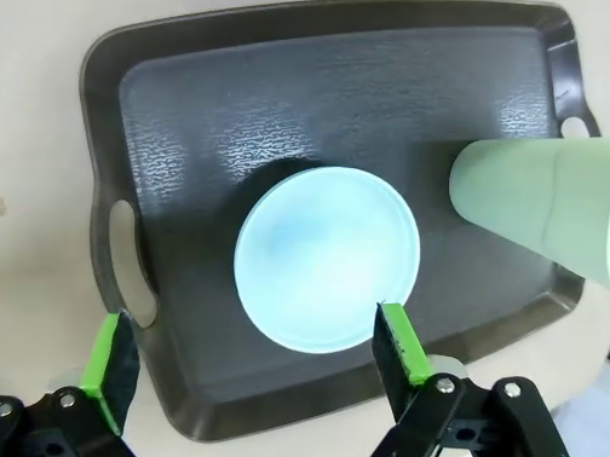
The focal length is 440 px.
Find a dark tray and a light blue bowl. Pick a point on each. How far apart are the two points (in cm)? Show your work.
Dark tray: pixel (212, 105), depth ≈ 27.4 cm
Light blue bowl: pixel (327, 248), depth ≈ 24.8 cm
Gap in the image plane ≈ 11.2 cm
Depth gap = 27.4 - 24.8 = 2.6 cm
Total distance = √(gap in the image plane² + depth gap²) = √(11.2² + 2.6²) = 11.5 cm
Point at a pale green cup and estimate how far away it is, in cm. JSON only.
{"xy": [591, 204], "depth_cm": 17.8}
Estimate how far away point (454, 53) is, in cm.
30.8
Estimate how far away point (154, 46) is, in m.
0.249
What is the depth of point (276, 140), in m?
0.286
